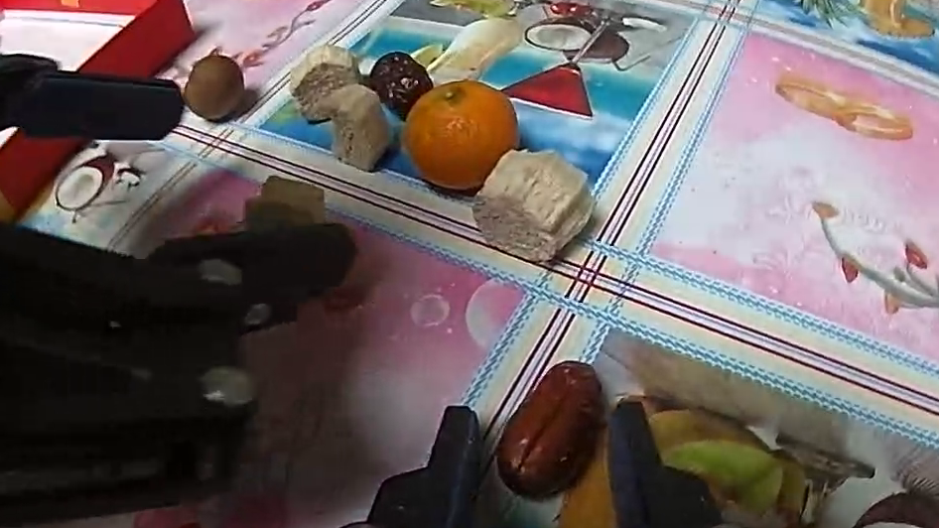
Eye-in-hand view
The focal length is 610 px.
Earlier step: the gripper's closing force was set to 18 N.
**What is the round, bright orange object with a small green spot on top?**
It is an orange citrus fruit, like a mandarin.

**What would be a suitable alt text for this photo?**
Black robotic grippers work above a colourful patterned tablecloth with fruit and other small items on it.

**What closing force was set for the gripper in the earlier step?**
The gripper's closing force was set to 18 N.

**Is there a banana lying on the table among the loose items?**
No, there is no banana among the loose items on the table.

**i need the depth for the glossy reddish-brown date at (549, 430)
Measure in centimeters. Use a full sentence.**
In this image, the depth of the glossy reddish-brown date at (549, 430) is roughly 12 centimeters.

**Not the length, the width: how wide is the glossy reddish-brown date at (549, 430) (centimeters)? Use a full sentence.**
The width of the glossy reddish-brown date at (549, 430) is 2 centimeters.

